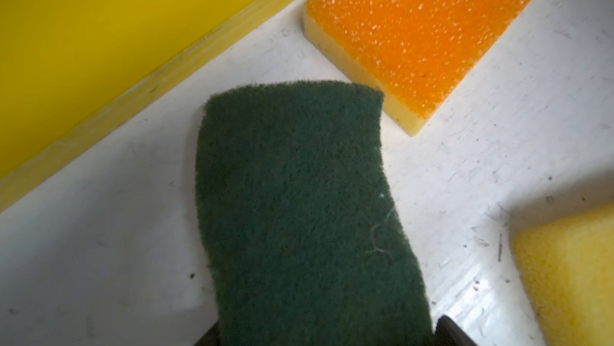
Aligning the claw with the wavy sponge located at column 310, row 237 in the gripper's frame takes 0.008 m left and 0.032 m up.
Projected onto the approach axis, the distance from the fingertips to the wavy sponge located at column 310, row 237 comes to 1 centimeter.
